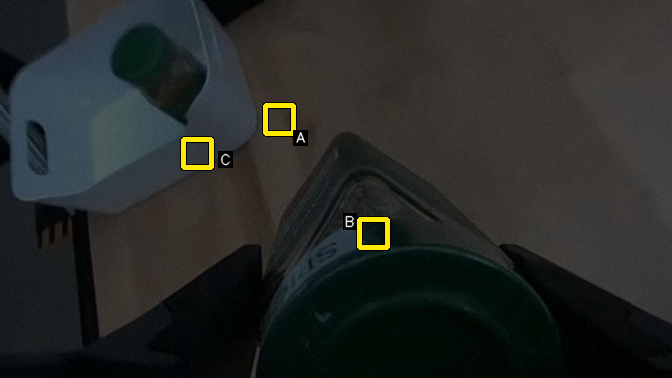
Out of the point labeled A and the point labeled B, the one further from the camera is the point labeled A.
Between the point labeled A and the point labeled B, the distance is 33.7 centimetres.
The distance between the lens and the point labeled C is 38.5 centimetres.
